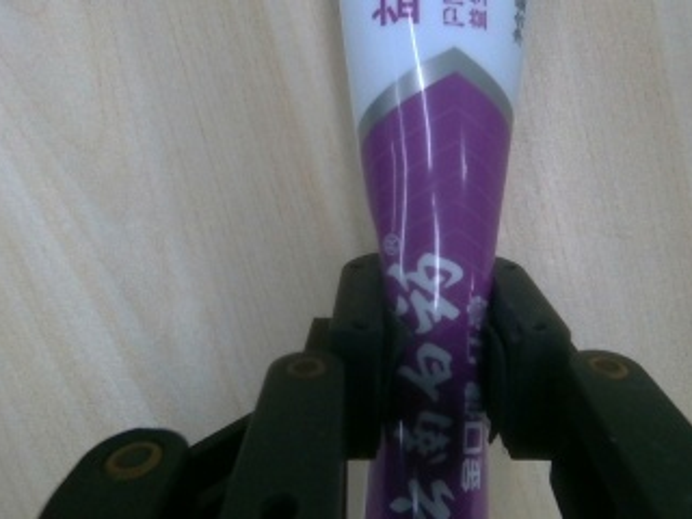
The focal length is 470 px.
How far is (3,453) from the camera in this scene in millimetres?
128

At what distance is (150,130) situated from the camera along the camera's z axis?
0.108 m

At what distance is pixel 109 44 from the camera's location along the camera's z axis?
10.5 centimetres

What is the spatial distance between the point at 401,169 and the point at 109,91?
2.96 inches

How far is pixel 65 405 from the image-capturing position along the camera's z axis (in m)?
0.124

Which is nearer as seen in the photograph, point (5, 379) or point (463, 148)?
point (463, 148)

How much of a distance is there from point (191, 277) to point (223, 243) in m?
0.012

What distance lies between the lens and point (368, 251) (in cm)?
11.1

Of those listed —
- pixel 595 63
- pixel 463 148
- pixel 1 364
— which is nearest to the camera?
pixel 463 148

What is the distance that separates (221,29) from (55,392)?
0.097 metres

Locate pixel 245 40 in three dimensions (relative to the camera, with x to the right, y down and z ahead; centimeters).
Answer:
(-2.1, -4.7, 10.3)

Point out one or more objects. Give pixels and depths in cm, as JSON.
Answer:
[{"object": "toothpaste tube", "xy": [435, 163], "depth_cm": 6.7}]

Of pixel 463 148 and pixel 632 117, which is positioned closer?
pixel 463 148

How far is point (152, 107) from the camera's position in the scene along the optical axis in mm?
107

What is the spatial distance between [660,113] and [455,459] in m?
0.088

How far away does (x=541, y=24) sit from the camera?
9.8 cm

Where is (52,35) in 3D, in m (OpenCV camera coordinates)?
(-0.062, -0.048, 0.105)

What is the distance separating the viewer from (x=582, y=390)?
5.9cm
